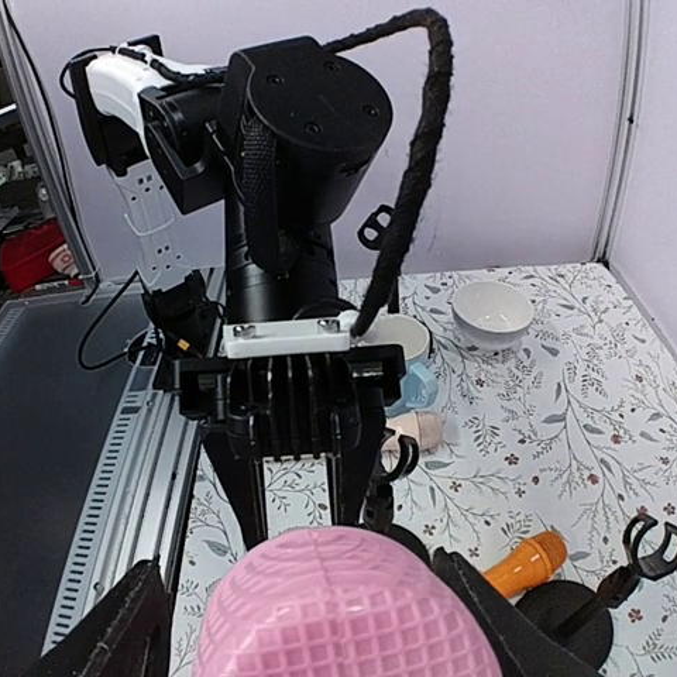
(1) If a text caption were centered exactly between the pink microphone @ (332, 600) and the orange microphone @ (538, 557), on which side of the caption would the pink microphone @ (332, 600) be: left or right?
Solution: left
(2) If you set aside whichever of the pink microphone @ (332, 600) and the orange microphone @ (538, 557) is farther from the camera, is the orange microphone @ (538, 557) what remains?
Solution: no
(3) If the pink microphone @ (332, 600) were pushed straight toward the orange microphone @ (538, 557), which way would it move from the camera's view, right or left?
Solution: right
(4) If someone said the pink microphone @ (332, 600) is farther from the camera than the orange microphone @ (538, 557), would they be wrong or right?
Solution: wrong
